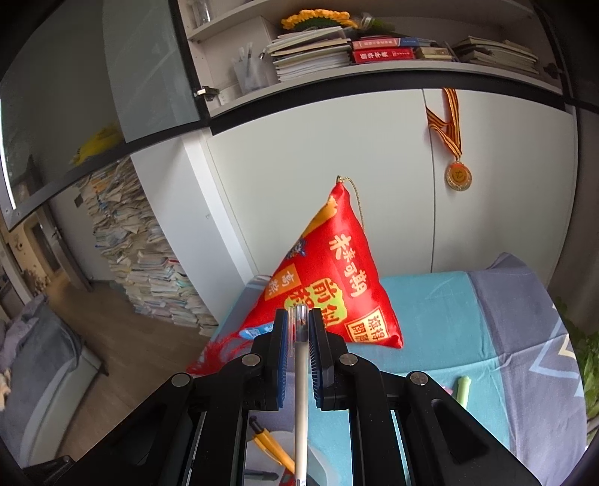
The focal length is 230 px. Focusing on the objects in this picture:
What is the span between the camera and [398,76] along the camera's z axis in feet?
1.095

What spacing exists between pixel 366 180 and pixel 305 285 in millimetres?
340

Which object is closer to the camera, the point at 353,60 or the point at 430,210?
the point at 353,60

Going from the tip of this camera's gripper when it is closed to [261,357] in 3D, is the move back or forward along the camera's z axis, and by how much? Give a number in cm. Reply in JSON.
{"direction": "back", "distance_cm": 5.1}

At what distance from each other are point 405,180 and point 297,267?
360mm

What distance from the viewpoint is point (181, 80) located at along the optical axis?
1.294ft

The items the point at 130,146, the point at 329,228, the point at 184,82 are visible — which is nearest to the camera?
the point at 329,228

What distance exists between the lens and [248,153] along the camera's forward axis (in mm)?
504

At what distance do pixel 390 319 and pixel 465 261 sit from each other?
0.441 meters

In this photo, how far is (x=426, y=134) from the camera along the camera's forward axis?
376 mm

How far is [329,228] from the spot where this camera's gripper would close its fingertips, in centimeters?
13.1

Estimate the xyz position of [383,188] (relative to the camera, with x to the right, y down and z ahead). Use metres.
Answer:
(0.191, -0.149, 0.475)

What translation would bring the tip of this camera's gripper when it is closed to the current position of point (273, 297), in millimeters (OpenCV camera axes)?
(-27, 10, 121)

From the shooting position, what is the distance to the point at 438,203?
45.4 cm

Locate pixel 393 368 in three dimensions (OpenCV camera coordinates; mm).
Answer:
(115, 135, 236)

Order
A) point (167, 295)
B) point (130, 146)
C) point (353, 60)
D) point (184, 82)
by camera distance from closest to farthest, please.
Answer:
point (130, 146) → point (353, 60) → point (184, 82) → point (167, 295)

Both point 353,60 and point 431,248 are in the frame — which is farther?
point 431,248

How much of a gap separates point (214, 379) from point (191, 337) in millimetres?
1223

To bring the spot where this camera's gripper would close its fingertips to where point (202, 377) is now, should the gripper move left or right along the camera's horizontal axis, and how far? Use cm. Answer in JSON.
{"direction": "left", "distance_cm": 3.4}

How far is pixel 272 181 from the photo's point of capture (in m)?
0.533

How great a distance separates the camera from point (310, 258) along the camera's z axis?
241 millimetres

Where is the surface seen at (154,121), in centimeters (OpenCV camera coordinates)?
(-29.4, -27.6, 34.8)

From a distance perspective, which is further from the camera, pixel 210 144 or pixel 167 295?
pixel 167 295

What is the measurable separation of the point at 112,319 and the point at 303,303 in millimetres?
1982

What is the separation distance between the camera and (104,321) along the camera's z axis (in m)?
1.403

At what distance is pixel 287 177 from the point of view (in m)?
0.518

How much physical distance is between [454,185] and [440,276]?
233 millimetres
